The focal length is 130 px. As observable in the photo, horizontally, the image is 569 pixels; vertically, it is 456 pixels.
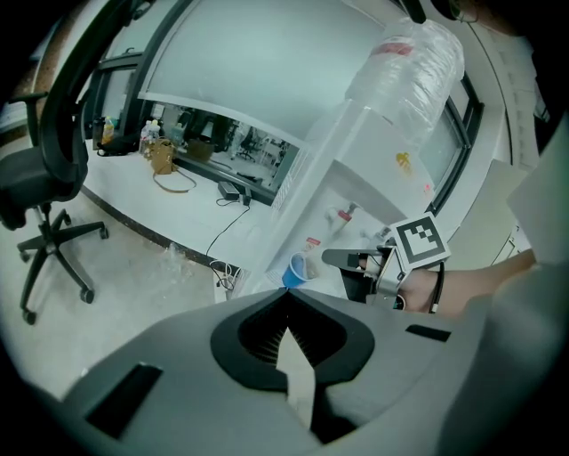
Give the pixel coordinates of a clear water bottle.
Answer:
[409, 67]

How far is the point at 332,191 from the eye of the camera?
0.23 metres

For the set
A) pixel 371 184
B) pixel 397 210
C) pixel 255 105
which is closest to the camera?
pixel 371 184

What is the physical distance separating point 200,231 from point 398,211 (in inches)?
29.60

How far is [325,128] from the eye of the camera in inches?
7.73

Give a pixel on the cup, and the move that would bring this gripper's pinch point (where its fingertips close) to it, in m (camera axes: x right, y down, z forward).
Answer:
(296, 270), offset (0.019, 0.048, 0.185)

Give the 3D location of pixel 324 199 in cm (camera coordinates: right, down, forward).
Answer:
(7.6, -4.9, 24.7)

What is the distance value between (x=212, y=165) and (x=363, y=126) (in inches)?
38.68

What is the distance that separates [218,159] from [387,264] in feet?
4.18

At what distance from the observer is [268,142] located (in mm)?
920

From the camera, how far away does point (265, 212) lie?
756 millimetres

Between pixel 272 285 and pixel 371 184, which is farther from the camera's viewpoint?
pixel 272 285

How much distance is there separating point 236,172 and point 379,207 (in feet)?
3.45

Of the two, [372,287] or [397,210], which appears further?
[397,210]

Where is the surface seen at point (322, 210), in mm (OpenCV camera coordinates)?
(75, -30, 262)

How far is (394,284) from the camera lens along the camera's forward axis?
121mm

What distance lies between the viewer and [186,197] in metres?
0.53

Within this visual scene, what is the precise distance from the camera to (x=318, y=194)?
23.8cm

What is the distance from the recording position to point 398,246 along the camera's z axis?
0.422 ft
